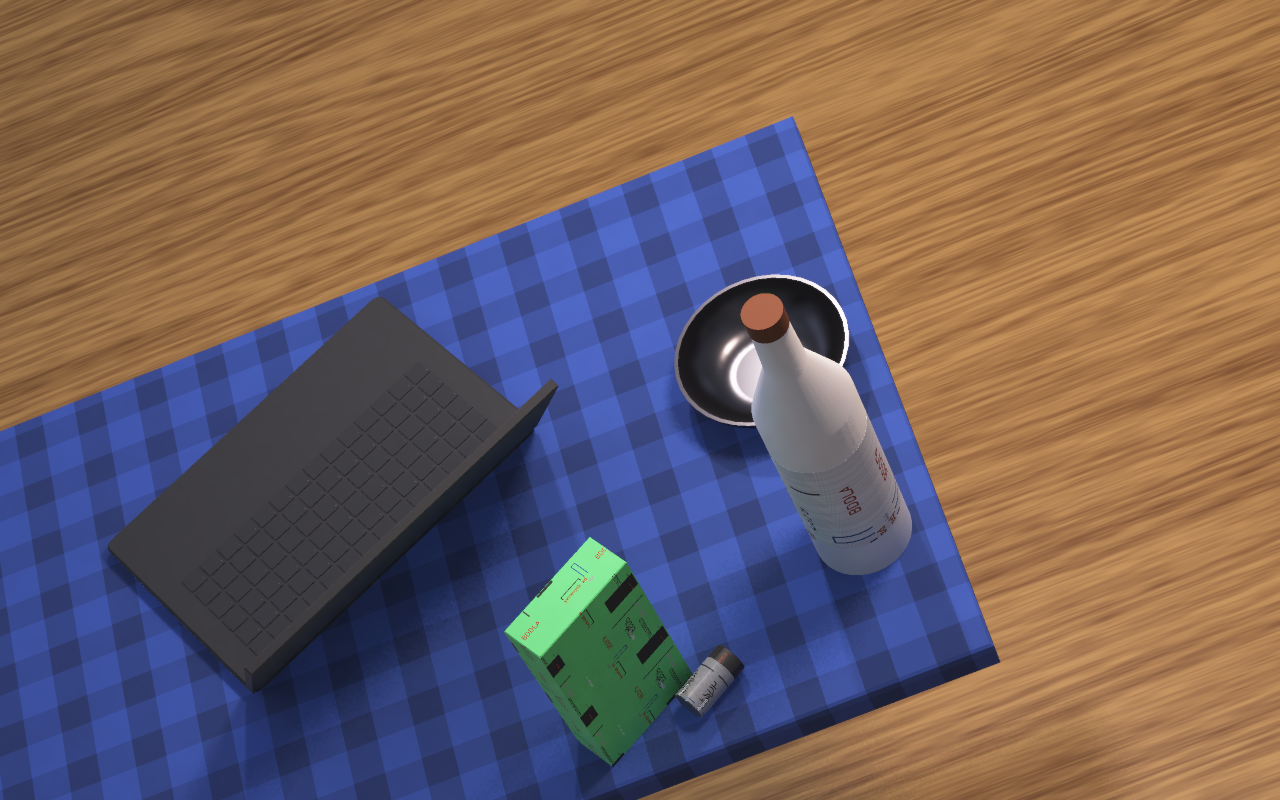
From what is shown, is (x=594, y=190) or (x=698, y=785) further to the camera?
(x=594, y=190)

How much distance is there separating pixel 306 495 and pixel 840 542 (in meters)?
0.471

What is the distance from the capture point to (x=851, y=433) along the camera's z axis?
219.6cm

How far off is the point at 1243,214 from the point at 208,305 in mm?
1191

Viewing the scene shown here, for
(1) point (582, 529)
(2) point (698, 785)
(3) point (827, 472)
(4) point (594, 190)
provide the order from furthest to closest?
(4) point (594, 190)
(2) point (698, 785)
(1) point (582, 529)
(3) point (827, 472)

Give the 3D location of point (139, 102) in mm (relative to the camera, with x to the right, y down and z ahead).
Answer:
(-616, -366, 3819)

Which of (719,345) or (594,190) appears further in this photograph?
(594,190)

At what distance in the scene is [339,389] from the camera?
2.558 m

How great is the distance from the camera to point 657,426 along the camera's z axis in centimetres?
245.9

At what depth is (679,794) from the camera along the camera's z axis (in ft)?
10.102

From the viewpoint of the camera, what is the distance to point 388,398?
2.537 meters

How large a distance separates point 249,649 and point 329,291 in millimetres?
1168

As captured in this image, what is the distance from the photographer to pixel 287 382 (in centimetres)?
257.8

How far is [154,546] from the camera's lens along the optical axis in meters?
2.526

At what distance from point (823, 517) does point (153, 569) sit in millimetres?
586

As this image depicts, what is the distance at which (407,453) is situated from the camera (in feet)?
8.204

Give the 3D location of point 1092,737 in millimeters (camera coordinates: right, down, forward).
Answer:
(435, 324, 2982)
